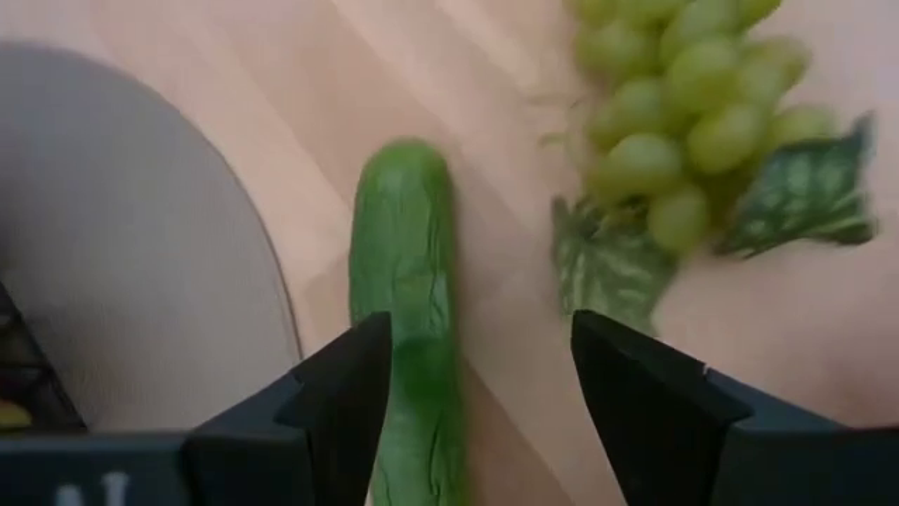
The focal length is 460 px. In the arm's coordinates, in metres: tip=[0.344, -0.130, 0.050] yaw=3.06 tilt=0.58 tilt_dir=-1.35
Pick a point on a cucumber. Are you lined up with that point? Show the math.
Cucumber: at (403, 297)
Going straight down, the gripper lands at: (508, 332)
Offset right in the picture ≈ -0.029 m
Offset up in the picture ≈ 0.010 m
Picture right, in the arm's axes = (cos(yaw), sin(yaw)) = (cos(3.06), sin(3.06)) = (-0.997, 0.082)
Picture up, in the arm's axes = (-sin(yaw), cos(yaw)) = (-0.082, -0.997)
Move = offset right · picture right + offset up · picture up = -0.029 · (-0.997, 0.082) + 0.010 · (-0.082, -0.997) = (0.028, -0.012) m
Target = tip + move = (0.344, -0.130) + (0.028, -0.012) = (0.372, -0.142) m
Length of the move = √(0.028² + (-0.012)²) = 0.030 m
Lined up (within 0.02 m)? 0.030 ≥ 0.02, so no
